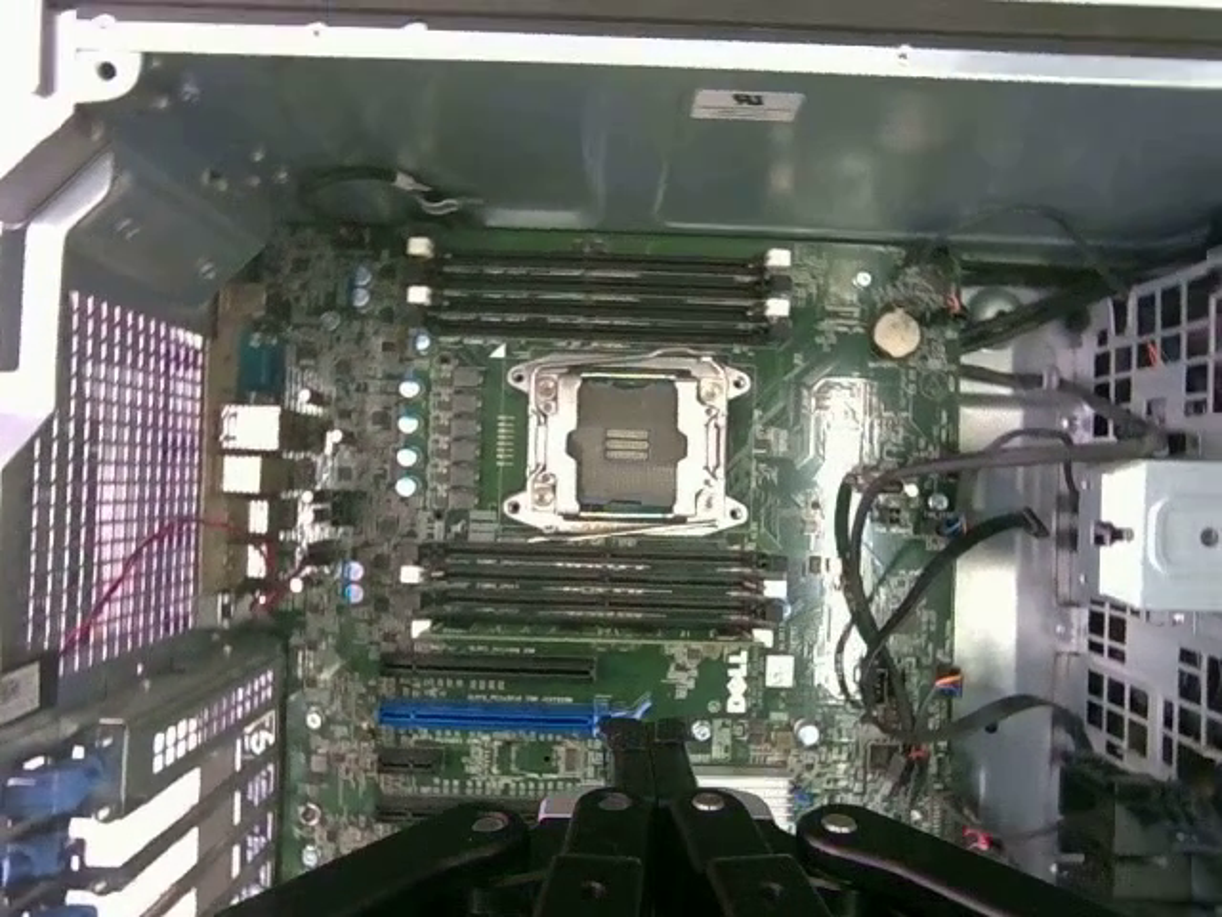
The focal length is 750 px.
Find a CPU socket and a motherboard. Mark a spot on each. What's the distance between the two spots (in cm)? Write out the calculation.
CPU socket: at (625, 434), depth ~ 32.3 cm
Motherboard: at (566, 449), depth ~ 32.1 cm
Difference across the image ~ 2.6 cm
Depth difference = 32.3 - 32.1 = 0.2 cm
Straight-line distance = sqrt(difference across the image**2 + depth difference**2) = sqrt(2.6**2 + 0.2**2) = 2.6 cm
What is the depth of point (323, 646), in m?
0.32
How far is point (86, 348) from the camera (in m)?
0.22
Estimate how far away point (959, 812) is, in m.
0.32
